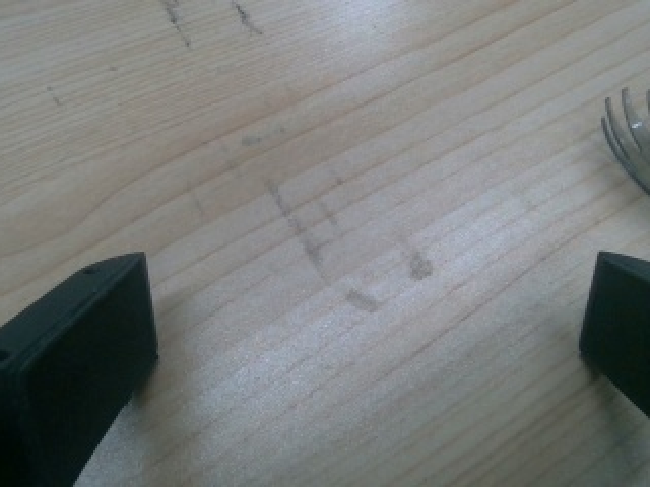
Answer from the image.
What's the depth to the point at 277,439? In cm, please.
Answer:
Roughly 9.3 cm.
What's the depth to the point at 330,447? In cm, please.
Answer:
Roughly 9.3 cm.
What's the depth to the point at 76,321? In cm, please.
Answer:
Roughly 6.3 cm.
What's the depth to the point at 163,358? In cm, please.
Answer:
Roughly 10.0 cm.
